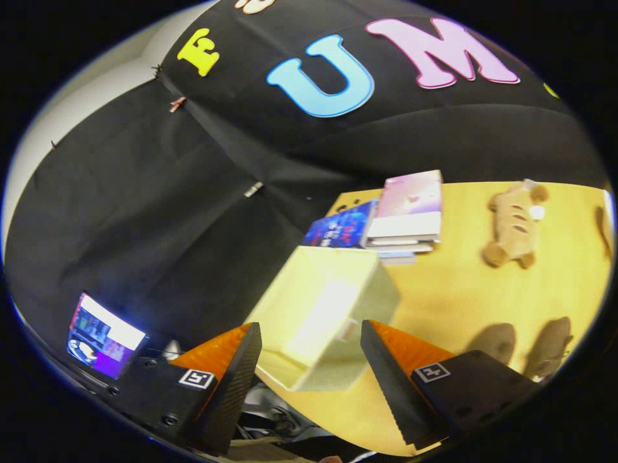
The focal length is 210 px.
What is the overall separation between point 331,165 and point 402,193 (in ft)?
1.338

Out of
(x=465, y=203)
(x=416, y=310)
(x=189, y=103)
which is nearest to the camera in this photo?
(x=416, y=310)

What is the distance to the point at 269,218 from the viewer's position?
1.083m

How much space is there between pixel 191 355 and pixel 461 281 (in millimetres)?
434

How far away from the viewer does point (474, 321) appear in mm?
246

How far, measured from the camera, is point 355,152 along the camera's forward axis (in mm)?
696

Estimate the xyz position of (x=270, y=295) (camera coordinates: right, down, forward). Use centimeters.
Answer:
(-7.7, 14.4, 39.4)

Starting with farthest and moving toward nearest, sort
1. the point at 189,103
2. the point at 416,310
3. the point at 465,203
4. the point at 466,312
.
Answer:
1. the point at 189,103
2. the point at 465,203
3. the point at 416,310
4. the point at 466,312

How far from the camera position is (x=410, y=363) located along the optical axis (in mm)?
74

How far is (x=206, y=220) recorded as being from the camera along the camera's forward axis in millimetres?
942

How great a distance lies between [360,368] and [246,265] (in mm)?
838

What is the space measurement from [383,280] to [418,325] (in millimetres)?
139

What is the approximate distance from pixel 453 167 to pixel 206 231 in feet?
3.455

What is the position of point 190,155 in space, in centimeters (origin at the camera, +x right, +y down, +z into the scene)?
(-61.1, -45.4, 90.4)

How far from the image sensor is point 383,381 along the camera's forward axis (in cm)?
7.9

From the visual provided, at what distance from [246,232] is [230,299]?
15.77 inches

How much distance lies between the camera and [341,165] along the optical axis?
2.590 ft

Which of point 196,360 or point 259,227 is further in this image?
point 259,227

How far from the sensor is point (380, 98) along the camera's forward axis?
1.506 feet

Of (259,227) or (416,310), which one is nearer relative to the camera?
(416,310)

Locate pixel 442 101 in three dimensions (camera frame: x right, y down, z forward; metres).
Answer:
(0.346, -0.399, 0.363)

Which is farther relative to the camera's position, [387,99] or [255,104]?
[255,104]

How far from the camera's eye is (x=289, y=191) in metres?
1.066
